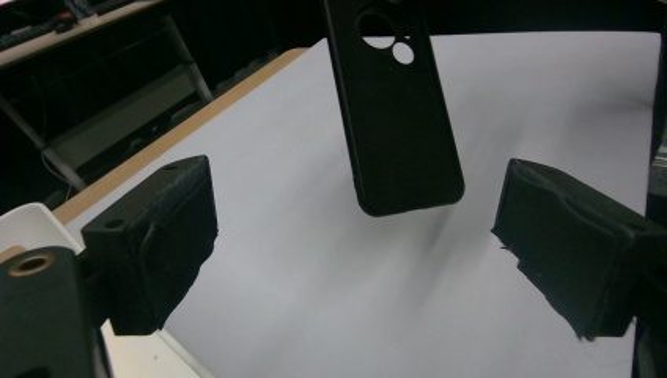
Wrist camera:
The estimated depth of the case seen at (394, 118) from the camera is 224 mm.
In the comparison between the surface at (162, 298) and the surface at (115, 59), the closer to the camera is the surface at (162, 298).
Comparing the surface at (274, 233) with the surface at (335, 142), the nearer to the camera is the surface at (274, 233).
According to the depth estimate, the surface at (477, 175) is 301 mm from the camera.
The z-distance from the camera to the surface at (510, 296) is 215 mm.
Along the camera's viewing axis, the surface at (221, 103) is 605 mm out.
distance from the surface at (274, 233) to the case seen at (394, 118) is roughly 150 mm
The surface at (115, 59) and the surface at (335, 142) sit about 1930 mm from each other.
